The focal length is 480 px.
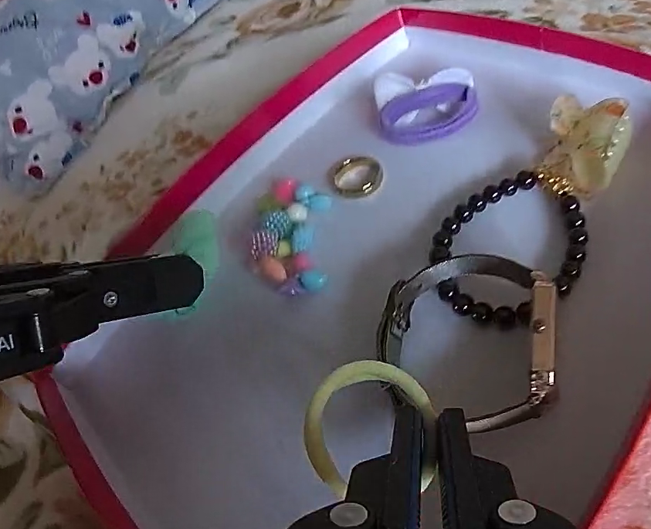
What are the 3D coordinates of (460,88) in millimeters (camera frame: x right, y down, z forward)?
(61, -85, 208)

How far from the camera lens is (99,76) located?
1.522ft

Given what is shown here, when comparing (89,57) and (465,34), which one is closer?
(465,34)

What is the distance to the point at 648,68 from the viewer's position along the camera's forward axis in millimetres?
171

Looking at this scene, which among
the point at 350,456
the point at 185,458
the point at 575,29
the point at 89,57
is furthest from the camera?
the point at 89,57

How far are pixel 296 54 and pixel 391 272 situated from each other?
0.262 metres

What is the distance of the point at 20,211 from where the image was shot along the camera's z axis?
0.424 m

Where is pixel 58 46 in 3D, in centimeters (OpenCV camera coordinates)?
(-30.1, -23.5, 42.0)

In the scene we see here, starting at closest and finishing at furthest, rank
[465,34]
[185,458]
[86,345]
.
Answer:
[185,458]
[86,345]
[465,34]

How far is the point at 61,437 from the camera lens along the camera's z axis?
15.5cm

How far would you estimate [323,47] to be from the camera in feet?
1.158

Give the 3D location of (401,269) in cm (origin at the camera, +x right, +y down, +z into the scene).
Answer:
(2.8, 0.2, 17.4)

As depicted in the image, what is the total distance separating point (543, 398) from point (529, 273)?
0.132ft

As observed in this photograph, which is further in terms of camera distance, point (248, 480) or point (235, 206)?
point (235, 206)

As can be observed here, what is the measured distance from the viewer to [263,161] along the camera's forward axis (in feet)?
0.781

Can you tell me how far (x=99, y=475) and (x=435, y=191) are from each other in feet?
0.572

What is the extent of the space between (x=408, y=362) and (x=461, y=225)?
6.0cm

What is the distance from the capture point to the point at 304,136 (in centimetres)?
24.4

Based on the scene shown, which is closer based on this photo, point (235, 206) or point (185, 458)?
point (185, 458)

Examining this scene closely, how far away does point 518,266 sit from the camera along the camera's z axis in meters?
0.138

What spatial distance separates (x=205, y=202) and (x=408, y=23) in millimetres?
161

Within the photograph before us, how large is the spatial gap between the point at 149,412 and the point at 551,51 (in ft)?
0.825

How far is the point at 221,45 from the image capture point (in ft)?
1.527
